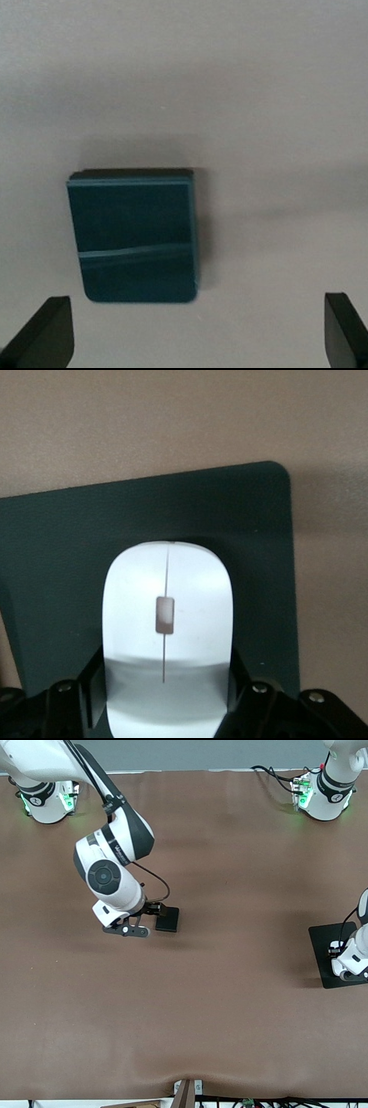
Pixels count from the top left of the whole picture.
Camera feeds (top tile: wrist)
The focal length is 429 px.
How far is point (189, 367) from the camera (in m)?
0.29
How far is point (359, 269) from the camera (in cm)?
26.2
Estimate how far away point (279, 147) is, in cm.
24.1
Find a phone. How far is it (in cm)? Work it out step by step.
Pixel: (136, 237)
Edge pixels: (76, 238), (197, 234)
Size in the image = √((197 - 76)² + (238 - 234)²) = 121 px
True size ≈ 6.9 cm
Distance from the camera = focal length · true size / size in the image = 429 · 6.9 / 121 = 24.5 cm
